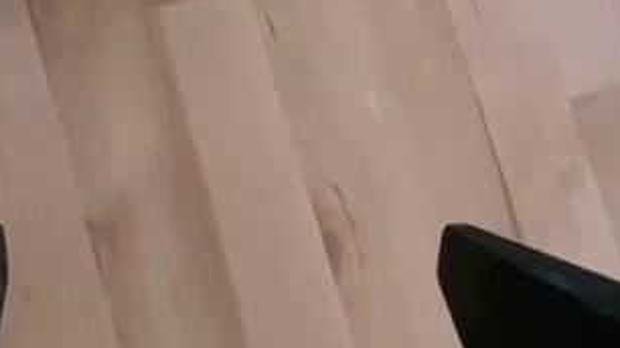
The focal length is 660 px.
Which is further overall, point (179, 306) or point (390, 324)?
point (390, 324)

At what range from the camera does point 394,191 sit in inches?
11.56

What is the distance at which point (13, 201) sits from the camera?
9.09 inches

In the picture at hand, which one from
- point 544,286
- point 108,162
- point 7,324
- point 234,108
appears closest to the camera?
point 544,286

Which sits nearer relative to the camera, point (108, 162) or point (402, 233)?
point (108, 162)

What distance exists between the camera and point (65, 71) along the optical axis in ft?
0.80

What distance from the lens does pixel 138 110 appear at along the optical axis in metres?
0.25

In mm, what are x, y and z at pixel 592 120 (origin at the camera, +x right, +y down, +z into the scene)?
(129, -26, 339)

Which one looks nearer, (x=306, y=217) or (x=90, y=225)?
(x=90, y=225)

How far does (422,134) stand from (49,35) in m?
0.17

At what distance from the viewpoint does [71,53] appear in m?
0.25

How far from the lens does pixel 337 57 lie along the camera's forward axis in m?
0.29

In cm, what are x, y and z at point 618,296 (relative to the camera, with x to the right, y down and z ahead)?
(3.6, 1.4, 8.8)

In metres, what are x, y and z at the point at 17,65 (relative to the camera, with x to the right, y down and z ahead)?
(-0.113, -0.042, 0.237)

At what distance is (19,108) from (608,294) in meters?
0.21

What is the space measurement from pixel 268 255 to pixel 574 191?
0.494 ft

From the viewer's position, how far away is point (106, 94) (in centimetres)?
24.9

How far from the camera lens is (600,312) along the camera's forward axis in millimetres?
82

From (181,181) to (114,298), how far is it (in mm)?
52

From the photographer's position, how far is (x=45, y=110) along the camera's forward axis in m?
0.24

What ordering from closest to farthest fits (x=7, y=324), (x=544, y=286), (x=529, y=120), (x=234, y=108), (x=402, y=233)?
(x=544, y=286) → (x=7, y=324) → (x=234, y=108) → (x=402, y=233) → (x=529, y=120)

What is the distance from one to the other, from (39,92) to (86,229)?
0.06 m

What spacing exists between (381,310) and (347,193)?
0.164 feet
